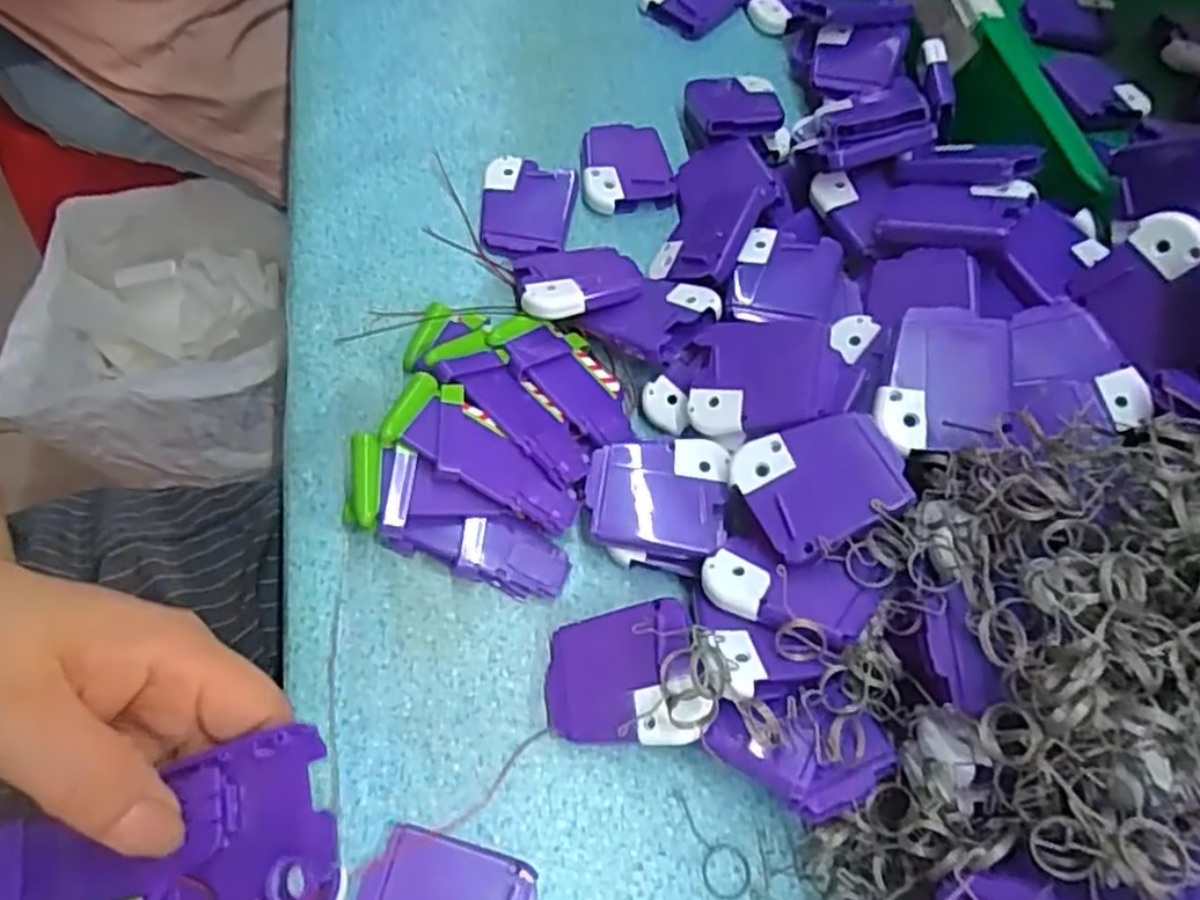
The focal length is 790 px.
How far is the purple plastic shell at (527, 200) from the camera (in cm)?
43.3
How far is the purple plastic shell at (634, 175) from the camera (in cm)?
45.6
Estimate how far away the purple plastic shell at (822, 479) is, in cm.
32.0
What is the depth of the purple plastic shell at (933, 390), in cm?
32.4
